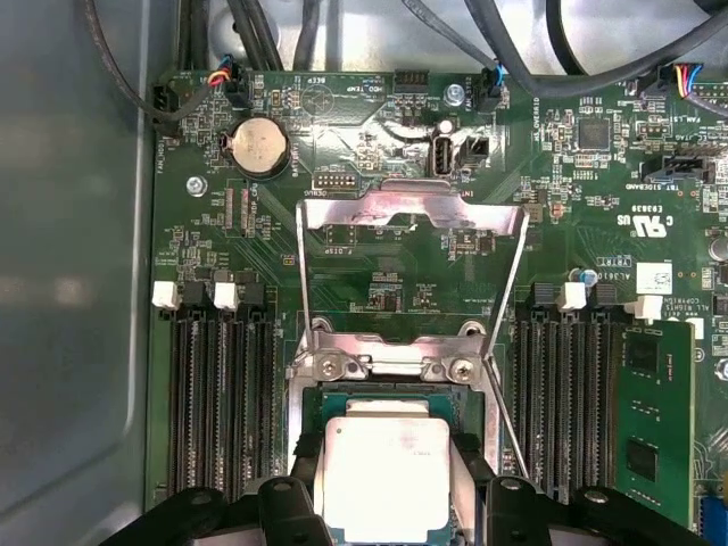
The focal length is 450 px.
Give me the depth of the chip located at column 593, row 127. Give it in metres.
about 0.165 m
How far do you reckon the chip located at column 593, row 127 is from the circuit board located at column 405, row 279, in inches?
about 3.5 in
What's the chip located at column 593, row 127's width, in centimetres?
about 1.1 cm
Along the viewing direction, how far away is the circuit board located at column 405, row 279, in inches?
about 6.5 in
